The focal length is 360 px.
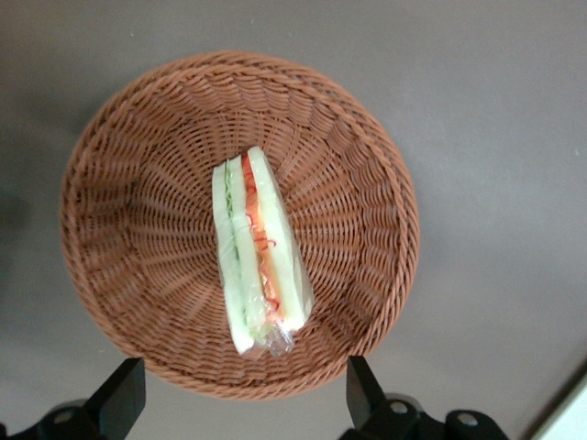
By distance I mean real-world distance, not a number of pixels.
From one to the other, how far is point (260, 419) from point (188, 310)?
6.20 inches

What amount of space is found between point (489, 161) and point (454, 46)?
0.10m

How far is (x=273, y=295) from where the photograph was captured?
231 mm

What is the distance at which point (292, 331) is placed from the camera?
227 millimetres

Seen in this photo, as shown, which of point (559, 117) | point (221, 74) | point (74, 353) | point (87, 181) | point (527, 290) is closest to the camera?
point (221, 74)

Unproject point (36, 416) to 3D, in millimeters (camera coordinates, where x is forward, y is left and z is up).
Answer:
(406, 297, -220)

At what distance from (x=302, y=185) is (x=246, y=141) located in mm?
61

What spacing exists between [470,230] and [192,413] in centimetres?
35.7

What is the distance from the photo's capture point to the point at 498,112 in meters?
0.31

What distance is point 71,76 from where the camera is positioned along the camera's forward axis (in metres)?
0.31

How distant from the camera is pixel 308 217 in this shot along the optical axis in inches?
12.37

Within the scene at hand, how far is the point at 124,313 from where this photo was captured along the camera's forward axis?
0.32 metres

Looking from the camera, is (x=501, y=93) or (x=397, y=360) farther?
(x=397, y=360)

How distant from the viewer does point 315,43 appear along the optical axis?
0.979 feet

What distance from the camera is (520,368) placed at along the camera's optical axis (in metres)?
0.37

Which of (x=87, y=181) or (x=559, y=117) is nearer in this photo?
(x=87, y=181)

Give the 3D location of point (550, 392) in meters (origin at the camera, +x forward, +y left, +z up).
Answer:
(0.378, -0.272, -0.179)

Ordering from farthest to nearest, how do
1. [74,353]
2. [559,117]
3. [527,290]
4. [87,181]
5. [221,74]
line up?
[74,353]
[527,290]
[559,117]
[87,181]
[221,74]

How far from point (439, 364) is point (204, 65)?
360 millimetres

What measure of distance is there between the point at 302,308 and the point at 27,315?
1.063 ft

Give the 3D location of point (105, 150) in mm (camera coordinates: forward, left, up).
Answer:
(281, 151, 59)

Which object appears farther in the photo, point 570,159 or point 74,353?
point 74,353

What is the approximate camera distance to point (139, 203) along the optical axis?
1.060 ft
